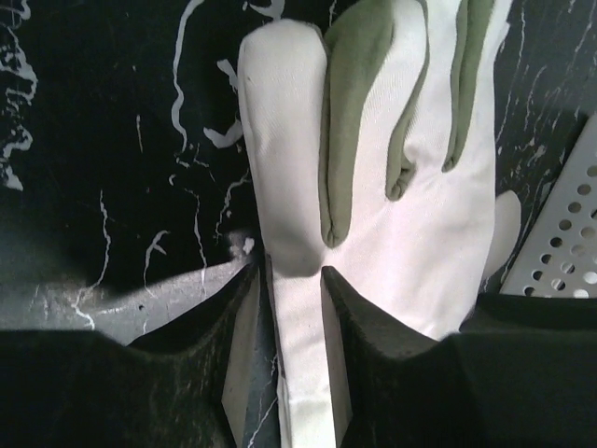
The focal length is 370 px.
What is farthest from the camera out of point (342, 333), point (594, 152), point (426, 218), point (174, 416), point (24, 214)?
point (594, 152)

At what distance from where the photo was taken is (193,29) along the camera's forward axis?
0.372ft

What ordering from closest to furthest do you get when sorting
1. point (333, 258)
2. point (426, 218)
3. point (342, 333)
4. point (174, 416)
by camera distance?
1. point (174, 416)
2. point (342, 333)
3. point (333, 258)
4. point (426, 218)

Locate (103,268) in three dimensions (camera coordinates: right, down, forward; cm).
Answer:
(-6.6, 1.4, 12.7)

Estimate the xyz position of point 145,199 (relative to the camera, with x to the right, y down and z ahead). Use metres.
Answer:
(-0.050, -0.010, 0.126)

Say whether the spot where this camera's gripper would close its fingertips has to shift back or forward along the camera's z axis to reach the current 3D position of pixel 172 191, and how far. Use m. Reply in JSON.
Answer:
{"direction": "back", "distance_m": 0.020}

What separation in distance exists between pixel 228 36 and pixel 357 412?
11.5 centimetres

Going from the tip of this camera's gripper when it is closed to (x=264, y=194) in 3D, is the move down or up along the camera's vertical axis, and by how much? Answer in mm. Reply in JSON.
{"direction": "up", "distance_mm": 31}

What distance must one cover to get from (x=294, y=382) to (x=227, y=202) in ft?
0.351

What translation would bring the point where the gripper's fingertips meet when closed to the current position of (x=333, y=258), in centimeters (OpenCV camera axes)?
(2.0, -0.5, 1.6)

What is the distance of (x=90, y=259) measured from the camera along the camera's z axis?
12.3 cm

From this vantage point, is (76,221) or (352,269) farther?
(352,269)

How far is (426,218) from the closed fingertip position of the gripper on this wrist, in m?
0.084

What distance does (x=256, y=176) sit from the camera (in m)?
0.136

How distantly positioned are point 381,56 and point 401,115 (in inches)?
1.20

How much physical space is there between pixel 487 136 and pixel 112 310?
0.197 metres

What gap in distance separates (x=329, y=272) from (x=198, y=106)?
0.241ft

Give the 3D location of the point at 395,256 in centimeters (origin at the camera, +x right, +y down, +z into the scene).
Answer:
(5.3, 1.5, 18.5)

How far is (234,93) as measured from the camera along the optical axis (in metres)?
0.128

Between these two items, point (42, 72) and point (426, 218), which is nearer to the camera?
point (42, 72)

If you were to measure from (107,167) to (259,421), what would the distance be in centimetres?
16.5

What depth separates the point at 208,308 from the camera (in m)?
0.097

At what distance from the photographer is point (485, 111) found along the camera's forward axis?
0.608 ft

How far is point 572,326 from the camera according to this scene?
0.209 m

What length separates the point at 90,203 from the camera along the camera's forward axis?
0.117 metres

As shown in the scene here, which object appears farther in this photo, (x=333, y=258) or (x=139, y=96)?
(x=333, y=258)

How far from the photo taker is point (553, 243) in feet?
0.968
